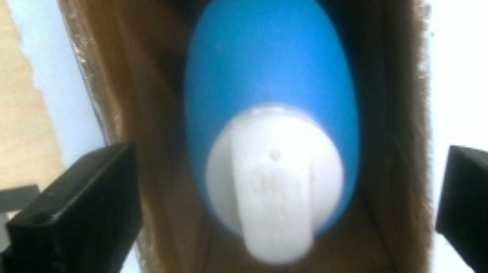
- estimated width of the white cap: 0.032 metres
- camera range to the blue bottle: 0.087 metres
